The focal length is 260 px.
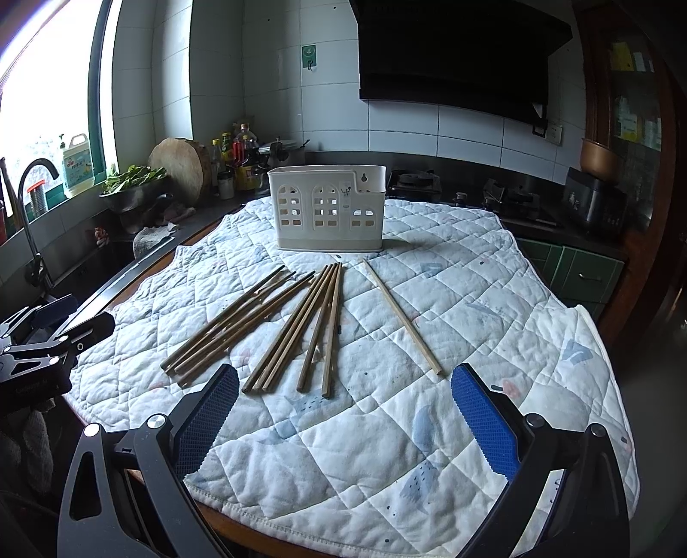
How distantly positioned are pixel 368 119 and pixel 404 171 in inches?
13.10

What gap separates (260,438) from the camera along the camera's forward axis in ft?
0.610

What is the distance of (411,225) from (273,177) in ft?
1.044

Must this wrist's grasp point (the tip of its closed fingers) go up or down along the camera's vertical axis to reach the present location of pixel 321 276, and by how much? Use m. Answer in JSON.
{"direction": "up", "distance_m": 0.060}

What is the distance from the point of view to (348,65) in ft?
2.915

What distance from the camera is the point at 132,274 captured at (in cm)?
47.0

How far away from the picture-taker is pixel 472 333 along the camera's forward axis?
28.1 centimetres

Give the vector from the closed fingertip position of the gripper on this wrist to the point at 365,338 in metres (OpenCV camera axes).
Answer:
(0.024, 0.013, 0.154)

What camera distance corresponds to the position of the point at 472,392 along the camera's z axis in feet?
0.281

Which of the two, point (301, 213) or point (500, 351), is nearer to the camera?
point (500, 351)

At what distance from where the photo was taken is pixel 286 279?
1.237 feet

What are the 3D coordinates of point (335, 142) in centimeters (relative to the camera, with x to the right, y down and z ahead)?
(-3.4, -72.7, 113.5)

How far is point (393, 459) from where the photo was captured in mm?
170

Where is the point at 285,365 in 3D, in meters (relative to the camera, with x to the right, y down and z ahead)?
(-0.056, 0.073, 0.251)

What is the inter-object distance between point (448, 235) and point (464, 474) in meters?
0.461

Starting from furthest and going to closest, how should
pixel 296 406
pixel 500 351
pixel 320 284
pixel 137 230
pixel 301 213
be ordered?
1. pixel 137 230
2. pixel 301 213
3. pixel 320 284
4. pixel 500 351
5. pixel 296 406

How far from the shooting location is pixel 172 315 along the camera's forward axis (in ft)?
1.029

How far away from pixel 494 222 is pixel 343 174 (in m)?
0.445

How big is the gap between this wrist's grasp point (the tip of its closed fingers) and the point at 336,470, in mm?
102

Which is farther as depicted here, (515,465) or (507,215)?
(507,215)

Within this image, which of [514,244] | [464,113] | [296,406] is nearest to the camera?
[296,406]

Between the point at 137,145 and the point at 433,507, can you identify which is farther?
the point at 137,145

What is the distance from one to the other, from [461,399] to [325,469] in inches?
5.04

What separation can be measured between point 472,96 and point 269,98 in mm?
975

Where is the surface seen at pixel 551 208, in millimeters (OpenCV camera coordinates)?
(916, -368, 845)

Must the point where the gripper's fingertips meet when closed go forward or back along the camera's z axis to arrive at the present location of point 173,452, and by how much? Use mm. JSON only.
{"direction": "back", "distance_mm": 75}

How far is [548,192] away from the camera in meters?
0.967
